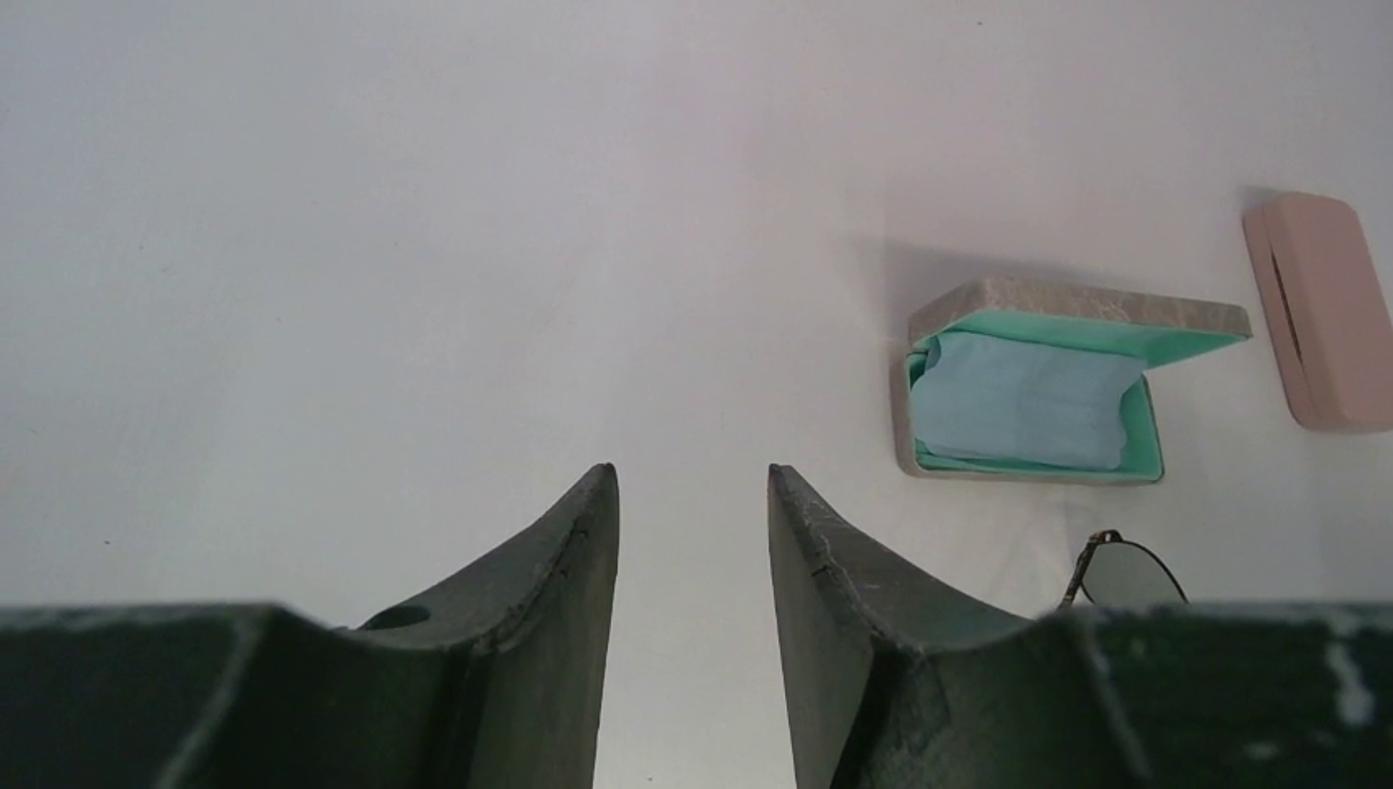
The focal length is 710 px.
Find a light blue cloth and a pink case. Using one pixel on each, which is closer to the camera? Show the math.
Light blue cloth: at (1012, 401), depth ≈ 38.5 cm
Pink case: at (1308, 247), depth ≈ 45.9 cm
Comparison: 38.5 < 45.9
Closer: light blue cloth
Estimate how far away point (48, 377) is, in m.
0.274
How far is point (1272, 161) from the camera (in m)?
0.515
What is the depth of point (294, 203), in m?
0.318
